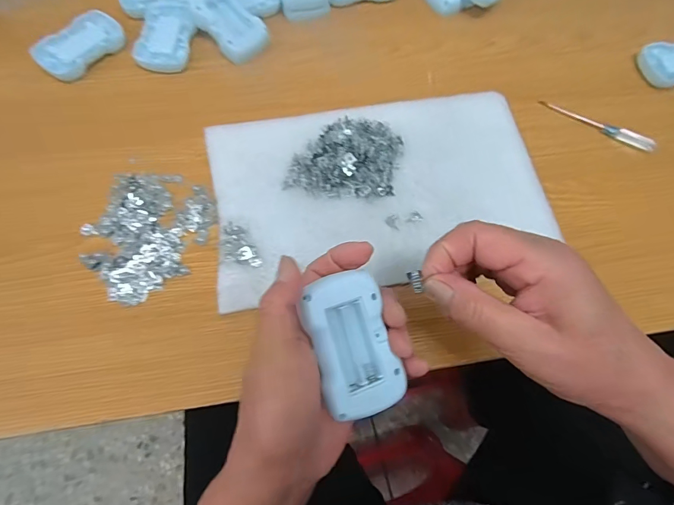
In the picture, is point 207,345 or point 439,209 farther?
point 439,209

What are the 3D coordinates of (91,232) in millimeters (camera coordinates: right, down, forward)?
(-217, -18, 347)

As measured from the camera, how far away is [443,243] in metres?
0.218

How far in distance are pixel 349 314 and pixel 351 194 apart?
0.141 meters

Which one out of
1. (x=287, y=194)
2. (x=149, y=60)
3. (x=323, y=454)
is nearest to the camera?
(x=323, y=454)

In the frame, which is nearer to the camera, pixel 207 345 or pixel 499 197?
pixel 207 345

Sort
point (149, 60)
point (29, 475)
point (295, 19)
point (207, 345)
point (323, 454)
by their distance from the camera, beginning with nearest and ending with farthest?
point (323, 454), point (207, 345), point (149, 60), point (295, 19), point (29, 475)

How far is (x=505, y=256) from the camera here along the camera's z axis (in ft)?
0.662

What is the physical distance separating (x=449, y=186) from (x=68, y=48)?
42.5cm

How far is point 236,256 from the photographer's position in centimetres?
33.3

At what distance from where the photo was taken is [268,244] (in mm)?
339

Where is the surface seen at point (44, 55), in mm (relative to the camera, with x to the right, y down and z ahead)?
(-305, -206, 405)

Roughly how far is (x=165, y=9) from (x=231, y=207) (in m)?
0.267

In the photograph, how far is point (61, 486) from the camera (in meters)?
0.950

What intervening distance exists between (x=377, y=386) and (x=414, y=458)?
84.0 centimetres

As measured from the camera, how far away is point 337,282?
24.0 cm

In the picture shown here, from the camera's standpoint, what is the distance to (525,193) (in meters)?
0.368

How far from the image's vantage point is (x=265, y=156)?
1.220 feet

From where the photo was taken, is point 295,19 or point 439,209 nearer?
point 439,209

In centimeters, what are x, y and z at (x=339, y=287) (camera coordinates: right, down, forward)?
(0.1, 2.1, 24.0)

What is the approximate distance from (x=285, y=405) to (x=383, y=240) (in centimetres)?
18.0

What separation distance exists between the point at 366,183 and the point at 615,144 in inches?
10.77

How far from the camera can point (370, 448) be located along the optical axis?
0.978 meters
